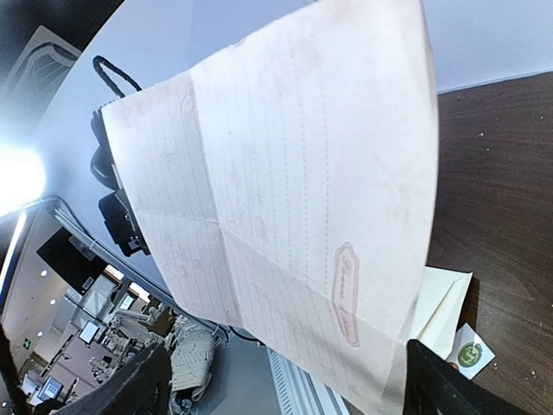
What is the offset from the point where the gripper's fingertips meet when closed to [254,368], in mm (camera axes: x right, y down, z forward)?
(-65, 337, 538)

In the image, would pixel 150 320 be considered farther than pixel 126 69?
Yes

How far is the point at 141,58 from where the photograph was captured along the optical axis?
0.712 metres

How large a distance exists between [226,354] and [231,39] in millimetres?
940

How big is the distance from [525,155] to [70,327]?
492.8 cm

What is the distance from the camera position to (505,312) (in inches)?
10.14

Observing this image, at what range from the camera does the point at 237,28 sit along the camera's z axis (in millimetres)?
753

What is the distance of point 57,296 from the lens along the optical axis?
3531 millimetres

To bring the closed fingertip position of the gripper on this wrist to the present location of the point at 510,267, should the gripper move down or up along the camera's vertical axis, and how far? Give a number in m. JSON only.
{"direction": "down", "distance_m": 0.023}

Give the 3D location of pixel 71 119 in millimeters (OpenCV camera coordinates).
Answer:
(-625, -257, 695)

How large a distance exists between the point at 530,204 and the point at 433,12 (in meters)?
0.496

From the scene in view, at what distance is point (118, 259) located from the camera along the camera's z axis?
0.802 metres

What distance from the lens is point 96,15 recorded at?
79.20 inches

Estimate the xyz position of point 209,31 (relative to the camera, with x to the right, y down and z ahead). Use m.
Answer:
(-0.209, -0.511, 0.740)

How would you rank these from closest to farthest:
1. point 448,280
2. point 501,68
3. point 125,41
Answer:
point 448,280
point 501,68
point 125,41

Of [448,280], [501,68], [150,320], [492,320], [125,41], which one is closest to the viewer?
[492,320]

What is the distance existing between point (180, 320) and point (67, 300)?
3966 millimetres

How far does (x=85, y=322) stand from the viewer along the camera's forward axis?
11.533ft

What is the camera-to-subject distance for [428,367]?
71 mm

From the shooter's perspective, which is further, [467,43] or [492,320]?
[467,43]

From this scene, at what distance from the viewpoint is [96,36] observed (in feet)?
2.157

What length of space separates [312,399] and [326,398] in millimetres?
34

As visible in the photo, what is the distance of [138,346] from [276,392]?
3986mm

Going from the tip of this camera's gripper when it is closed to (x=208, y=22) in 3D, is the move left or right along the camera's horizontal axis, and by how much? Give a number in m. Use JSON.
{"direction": "left", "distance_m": 0.215}

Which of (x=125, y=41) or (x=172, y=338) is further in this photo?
(x=172, y=338)

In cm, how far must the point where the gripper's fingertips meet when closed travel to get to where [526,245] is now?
36.3

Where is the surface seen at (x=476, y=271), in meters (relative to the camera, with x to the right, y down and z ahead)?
(0.266, 0.090, 0.331)
